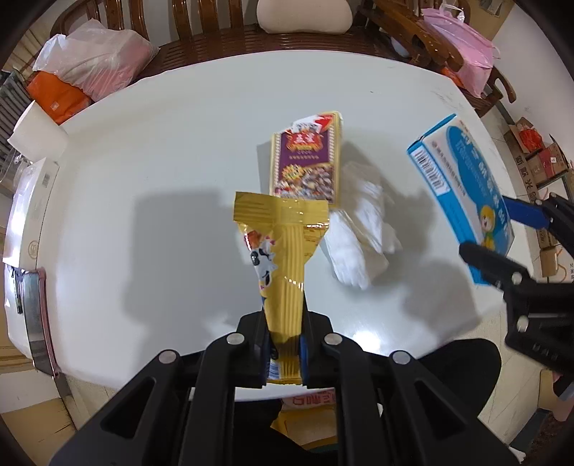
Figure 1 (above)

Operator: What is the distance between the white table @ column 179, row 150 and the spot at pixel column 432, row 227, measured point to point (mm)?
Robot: 300 millimeters.
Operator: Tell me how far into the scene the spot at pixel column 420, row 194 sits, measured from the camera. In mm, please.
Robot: 216 millimeters.
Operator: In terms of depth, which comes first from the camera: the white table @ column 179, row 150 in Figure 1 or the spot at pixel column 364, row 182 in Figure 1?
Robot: The spot at pixel column 364, row 182 in Figure 1.
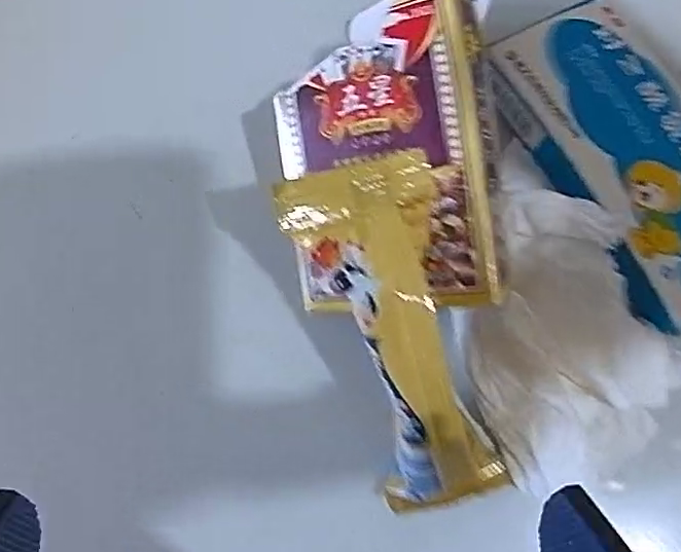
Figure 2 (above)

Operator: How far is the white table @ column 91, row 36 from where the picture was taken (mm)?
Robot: 237 millimeters.
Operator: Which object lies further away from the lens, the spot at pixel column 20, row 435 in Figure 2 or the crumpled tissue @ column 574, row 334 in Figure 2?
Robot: The spot at pixel column 20, row 435 in Figure 2.
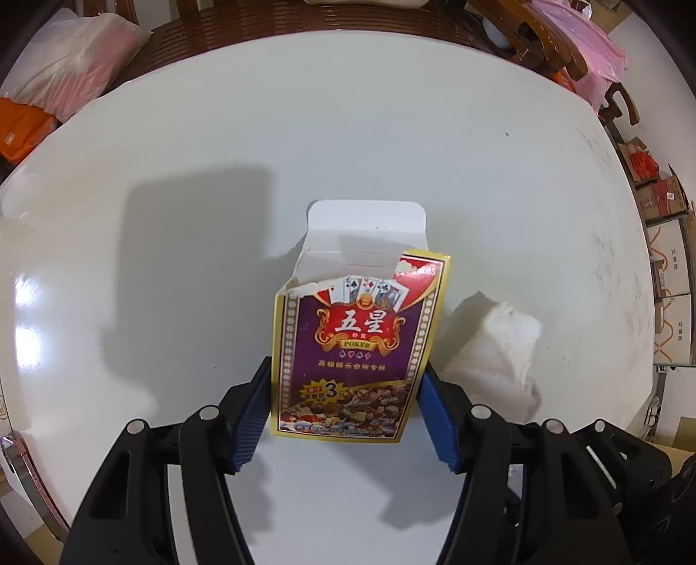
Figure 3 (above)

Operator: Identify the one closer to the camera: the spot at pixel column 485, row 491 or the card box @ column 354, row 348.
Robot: The spot at pixel column 485, row 491.
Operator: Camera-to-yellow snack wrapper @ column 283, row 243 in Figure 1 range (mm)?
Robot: 84 millimeters.
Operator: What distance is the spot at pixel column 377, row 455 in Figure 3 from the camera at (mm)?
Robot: 118 millimeters.
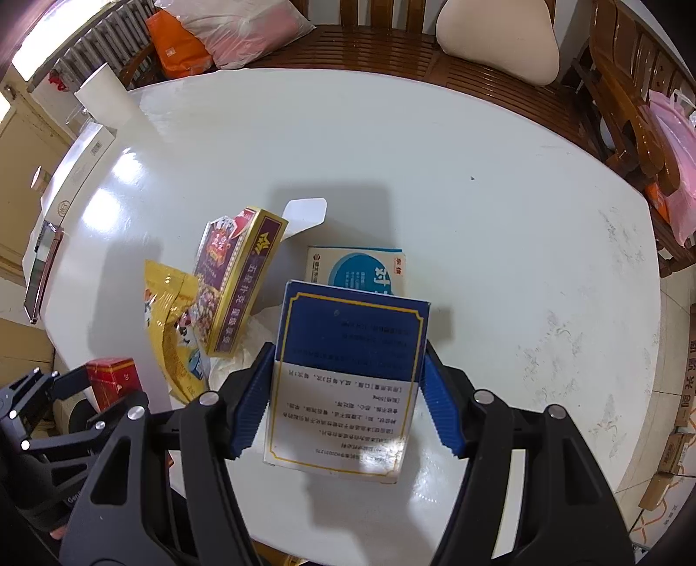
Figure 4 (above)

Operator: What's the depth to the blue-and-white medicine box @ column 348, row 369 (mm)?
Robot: 100 millimeters.
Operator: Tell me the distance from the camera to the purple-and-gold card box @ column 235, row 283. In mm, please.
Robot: 131 millimeters.
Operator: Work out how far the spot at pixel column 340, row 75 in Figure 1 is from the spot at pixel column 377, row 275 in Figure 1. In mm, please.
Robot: 293 millimeters.
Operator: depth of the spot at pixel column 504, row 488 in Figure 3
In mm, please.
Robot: 42 millimeters.
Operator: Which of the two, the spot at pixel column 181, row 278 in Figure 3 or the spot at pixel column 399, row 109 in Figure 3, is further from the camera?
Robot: The spot at pixel column 399, row 109 in Figure 3.
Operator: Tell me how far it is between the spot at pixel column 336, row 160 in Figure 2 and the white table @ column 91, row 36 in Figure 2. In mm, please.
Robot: 137 millimeters.
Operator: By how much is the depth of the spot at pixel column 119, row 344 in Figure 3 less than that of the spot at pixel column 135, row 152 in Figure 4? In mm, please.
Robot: 143 millimeters.
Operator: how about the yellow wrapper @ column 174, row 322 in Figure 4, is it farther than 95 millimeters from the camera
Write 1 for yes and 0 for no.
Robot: 1
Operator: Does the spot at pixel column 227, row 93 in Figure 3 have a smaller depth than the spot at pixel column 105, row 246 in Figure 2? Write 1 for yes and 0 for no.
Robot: 1
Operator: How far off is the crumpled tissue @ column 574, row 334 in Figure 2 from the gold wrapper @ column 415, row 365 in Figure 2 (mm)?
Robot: 55 millimeters.
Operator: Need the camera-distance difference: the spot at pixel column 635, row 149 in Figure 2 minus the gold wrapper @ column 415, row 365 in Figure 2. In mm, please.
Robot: 39 millimeters.
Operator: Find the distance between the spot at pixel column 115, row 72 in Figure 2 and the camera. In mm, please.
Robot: 232 millimeters.
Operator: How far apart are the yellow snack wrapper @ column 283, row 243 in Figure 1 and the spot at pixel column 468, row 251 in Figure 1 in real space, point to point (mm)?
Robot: 120 millimeters.
